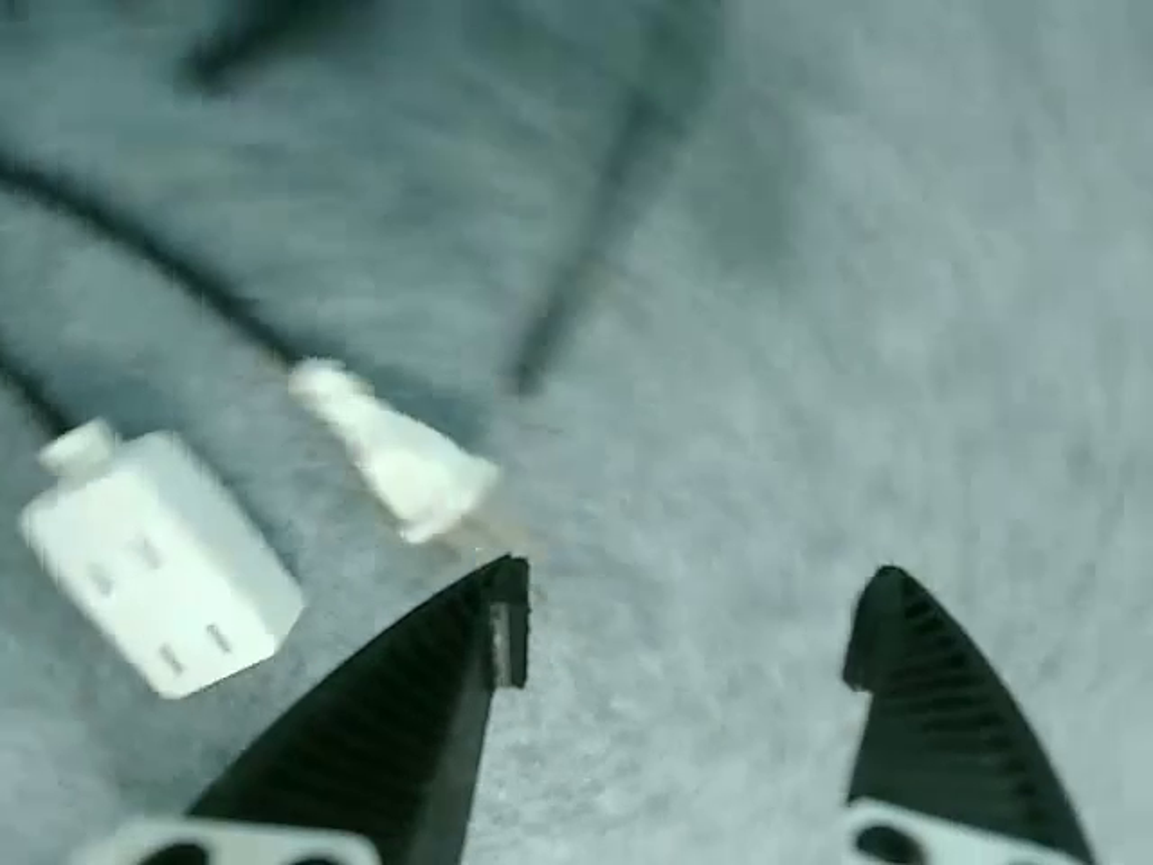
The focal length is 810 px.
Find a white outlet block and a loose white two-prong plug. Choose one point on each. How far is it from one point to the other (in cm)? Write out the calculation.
White outlet block: at (159, 564), depth ≈ 16.2 cm
Loose white two-prong plug: at (400, 465), depth ≈ 16.0 cm
Offset in the image plane ≈ 5.2 cm
Depth offset = 16.2 - 16.0 = 0.2 cm
Straight-line distance = √(offset in the image plane² + depth offset²) = √(5.2² + 0.2²) = 5.2 cm
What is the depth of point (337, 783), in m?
0.08
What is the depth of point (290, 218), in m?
0.15
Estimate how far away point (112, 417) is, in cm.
16.2
